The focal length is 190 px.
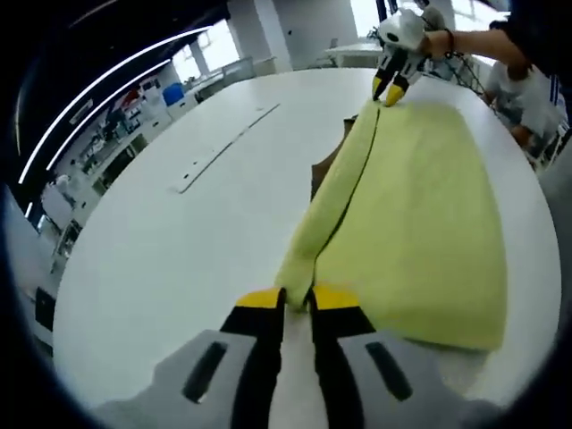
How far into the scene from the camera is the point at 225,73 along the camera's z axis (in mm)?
1961

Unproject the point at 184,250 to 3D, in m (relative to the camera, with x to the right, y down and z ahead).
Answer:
(-0.123, 0.045, 0.183)

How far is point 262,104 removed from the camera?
43.0 cm

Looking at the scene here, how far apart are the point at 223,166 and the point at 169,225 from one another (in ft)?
0.393

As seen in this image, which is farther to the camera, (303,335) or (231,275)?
(231,275)

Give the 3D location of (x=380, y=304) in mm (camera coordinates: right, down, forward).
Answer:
(58, 63, 107)

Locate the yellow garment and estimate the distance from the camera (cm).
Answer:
[420, 206], 14.3 cm

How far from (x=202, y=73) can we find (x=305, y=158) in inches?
258.75

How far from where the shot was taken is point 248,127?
34.5cm

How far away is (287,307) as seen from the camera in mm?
126

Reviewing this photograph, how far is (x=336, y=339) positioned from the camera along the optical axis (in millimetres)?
62

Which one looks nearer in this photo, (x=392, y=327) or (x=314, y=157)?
(x=392, y=327)

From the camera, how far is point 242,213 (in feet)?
0.645

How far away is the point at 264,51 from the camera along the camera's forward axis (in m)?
2.990

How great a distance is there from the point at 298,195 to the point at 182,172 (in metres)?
0.245

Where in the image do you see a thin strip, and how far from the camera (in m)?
(223,150), 0.308 m

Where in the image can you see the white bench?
(179,241)

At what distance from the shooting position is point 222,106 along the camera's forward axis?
21.28 inches

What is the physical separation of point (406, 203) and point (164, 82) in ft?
23.463

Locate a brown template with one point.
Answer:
[323,171]

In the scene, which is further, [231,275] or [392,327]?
[231,275]
